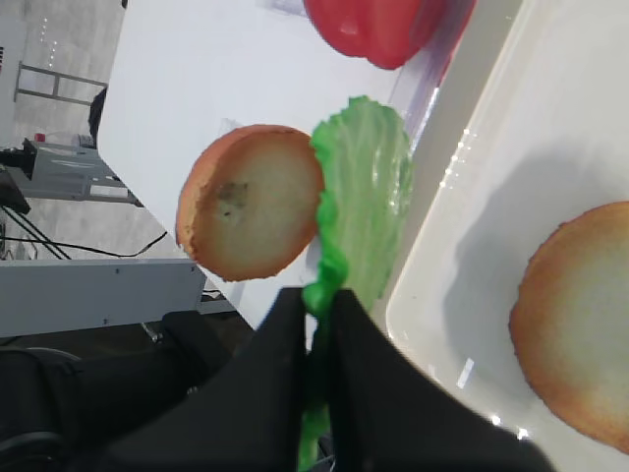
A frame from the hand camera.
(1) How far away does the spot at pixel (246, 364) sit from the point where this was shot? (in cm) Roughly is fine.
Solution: 8 cm
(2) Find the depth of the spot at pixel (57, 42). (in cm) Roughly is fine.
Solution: 340 cm
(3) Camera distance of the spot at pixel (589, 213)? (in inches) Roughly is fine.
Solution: 7 in
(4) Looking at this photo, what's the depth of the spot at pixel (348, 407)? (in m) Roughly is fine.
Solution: 0.07 m
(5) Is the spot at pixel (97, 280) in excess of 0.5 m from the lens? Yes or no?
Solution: Yes
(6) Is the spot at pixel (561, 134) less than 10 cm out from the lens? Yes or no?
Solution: No
